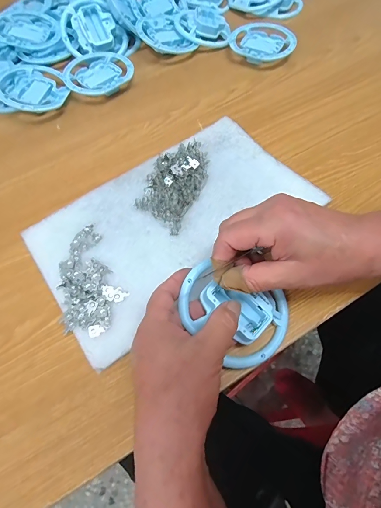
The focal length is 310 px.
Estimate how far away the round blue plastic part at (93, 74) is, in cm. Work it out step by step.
Opposite edges: (62, 77), (134, 71)
Real size ≈ 11.3 cm
Size in the image = sqrt((134 - 62)^2 + (77 - 71)^2) = 72 px
Depth = focal length * real size / size in the image = 310 * 11.3 / 72 = 48.7 cm
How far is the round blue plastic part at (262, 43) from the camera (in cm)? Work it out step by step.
Opposite edges: (228, 42), (296, 42)
Real size ≈ 11.4 cm
Size in the image = 296 - 228 = 68 px
Depth = focal length * real size / size in the image = 310 * 11.4 / 68 = 52.0 cm
